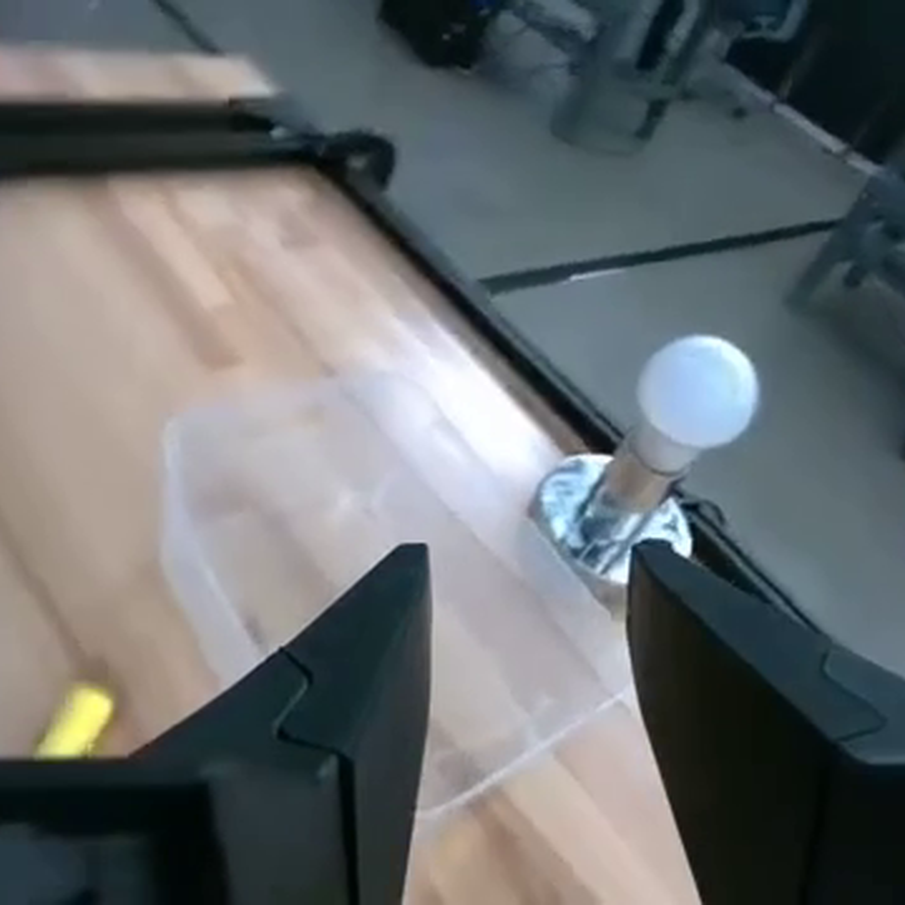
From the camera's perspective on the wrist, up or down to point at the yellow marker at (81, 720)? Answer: down
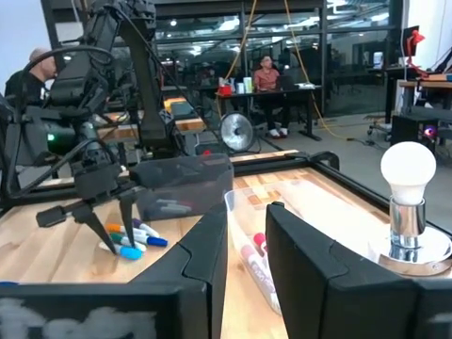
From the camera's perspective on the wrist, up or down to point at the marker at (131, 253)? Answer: down
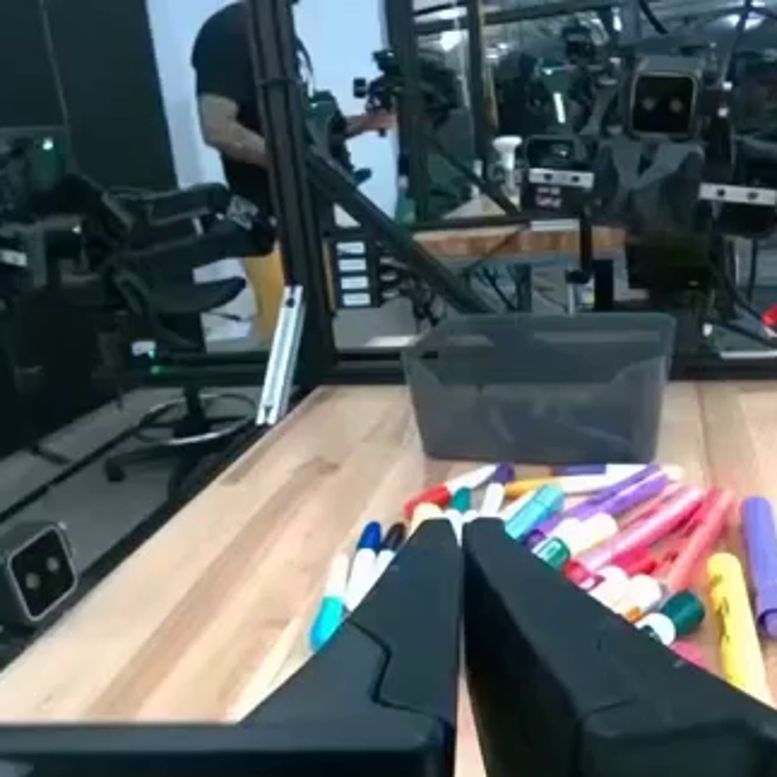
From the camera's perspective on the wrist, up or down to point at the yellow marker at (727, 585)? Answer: down
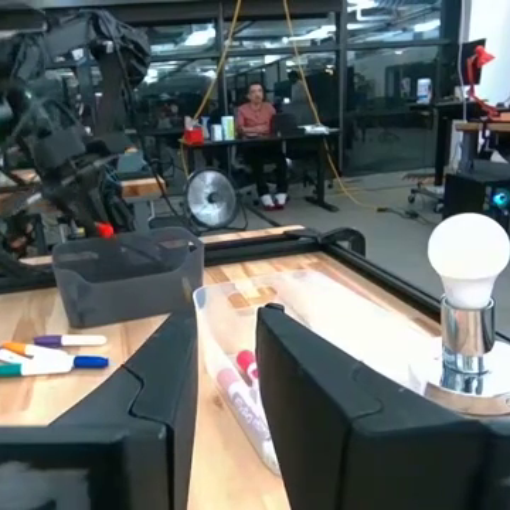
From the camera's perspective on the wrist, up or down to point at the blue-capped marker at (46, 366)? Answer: down
